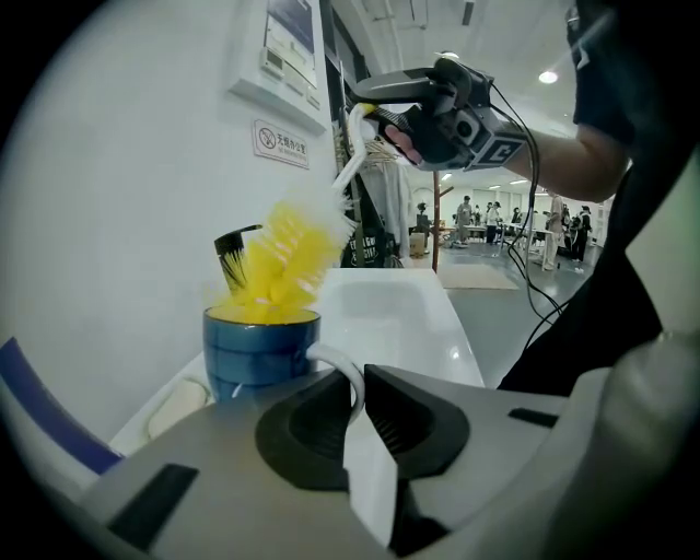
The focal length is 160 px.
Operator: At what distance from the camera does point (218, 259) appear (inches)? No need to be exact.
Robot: 11
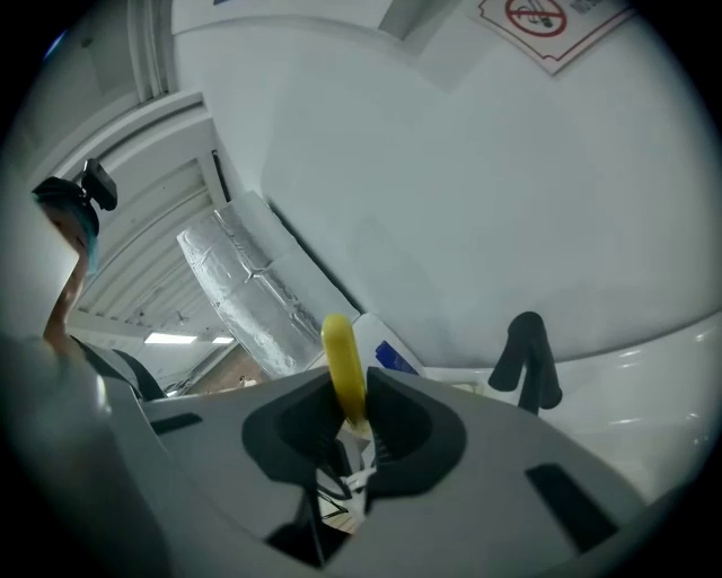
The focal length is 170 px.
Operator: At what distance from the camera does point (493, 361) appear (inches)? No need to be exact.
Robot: 12
